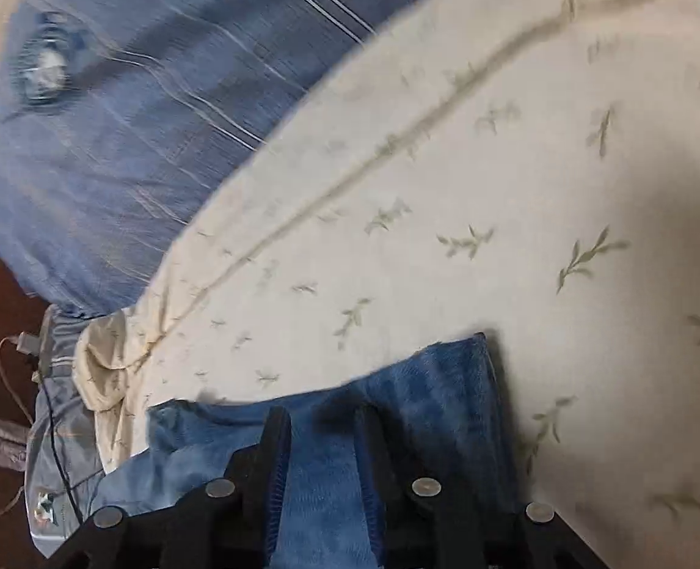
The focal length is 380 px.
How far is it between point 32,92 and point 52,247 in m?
0.278

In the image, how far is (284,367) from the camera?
0.206 m

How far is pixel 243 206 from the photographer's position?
0.329 m

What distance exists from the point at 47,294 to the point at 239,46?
0.605m

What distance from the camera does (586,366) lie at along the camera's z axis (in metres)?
0.091

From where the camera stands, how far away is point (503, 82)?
0.145m

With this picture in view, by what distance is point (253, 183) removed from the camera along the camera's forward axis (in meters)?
0.333

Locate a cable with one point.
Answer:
(46, 408)

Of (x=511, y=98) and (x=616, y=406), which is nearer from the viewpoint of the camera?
(x=616, y=406)

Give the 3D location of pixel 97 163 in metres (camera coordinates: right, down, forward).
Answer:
(-0.311, -0.160, 0.375)

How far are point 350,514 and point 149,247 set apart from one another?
456 millimetres

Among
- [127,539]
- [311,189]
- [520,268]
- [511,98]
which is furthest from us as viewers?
[311,189]

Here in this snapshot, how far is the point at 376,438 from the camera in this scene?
99mm

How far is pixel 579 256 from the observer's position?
0.332ft

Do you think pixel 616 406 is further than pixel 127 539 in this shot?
Yes

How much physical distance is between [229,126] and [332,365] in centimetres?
27.7

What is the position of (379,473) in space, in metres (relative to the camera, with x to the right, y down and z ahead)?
(0.008, 0.046, 0.084)

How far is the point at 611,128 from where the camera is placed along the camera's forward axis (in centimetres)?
10.2
